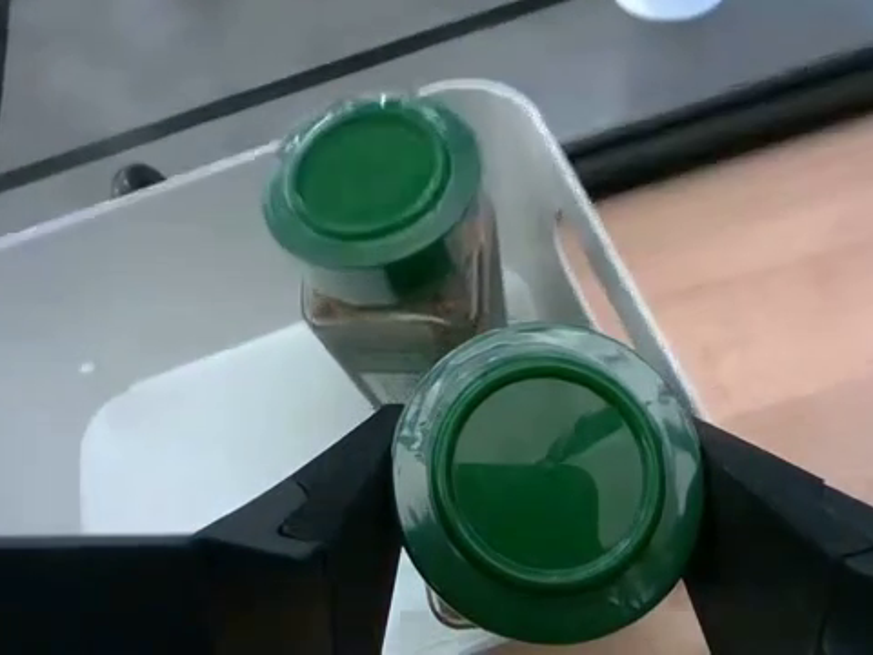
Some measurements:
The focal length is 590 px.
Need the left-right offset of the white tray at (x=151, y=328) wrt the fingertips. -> About 12.1 cm left.
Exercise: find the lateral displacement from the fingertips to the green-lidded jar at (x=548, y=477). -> Best guess: 0.2 cm right.
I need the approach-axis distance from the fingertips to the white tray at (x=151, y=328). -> 9.9 cm along the approach axis.
